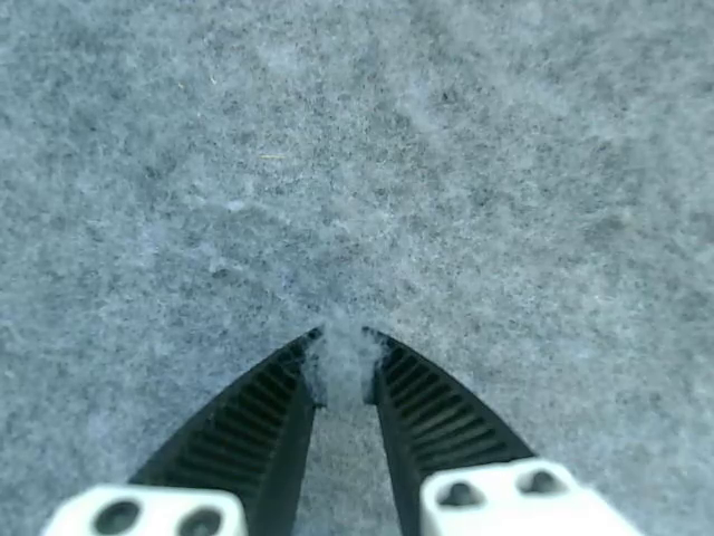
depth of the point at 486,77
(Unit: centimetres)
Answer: 13.1 centimeters
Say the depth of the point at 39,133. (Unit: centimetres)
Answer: 13.9 centimeters
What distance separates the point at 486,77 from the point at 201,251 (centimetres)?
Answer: 8.8 centimeters
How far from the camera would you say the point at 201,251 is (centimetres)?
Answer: 13.5 centimeters
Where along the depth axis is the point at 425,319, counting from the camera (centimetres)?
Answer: 13.0 centimeters
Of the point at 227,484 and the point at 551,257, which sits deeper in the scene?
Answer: the point at 551,257
